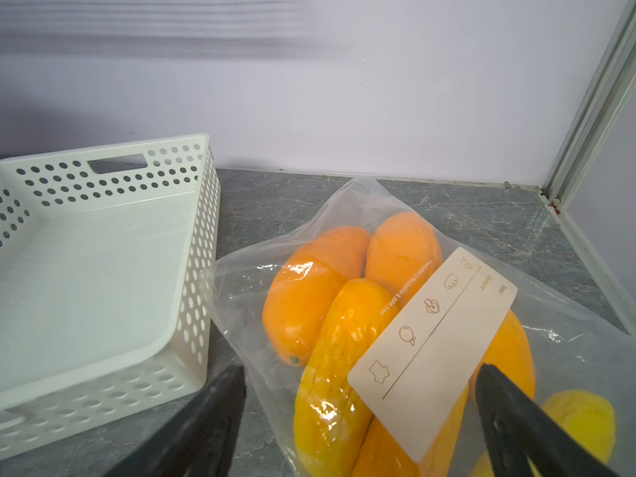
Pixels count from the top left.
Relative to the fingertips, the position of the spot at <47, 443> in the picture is lower.
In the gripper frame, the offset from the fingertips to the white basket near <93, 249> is 13.5 inches left, 3.4 inches down and 9.2 inches forward.
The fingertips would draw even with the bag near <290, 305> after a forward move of 3.9 inches.
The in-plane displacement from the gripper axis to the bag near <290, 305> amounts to 2.1 inches left and 2.1 inches down.
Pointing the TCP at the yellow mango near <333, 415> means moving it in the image down.
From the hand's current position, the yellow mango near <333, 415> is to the left.
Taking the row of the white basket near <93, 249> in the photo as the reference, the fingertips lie below it.
